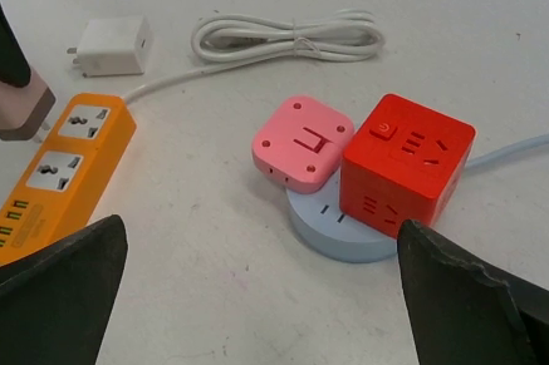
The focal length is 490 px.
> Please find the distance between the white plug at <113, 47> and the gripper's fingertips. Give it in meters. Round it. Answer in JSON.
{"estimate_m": 0.36}
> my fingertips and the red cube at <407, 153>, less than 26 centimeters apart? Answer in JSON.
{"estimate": true}
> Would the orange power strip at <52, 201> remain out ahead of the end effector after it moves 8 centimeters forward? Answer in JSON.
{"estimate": true}
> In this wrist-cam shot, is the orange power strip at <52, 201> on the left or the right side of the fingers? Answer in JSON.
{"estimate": "left"}
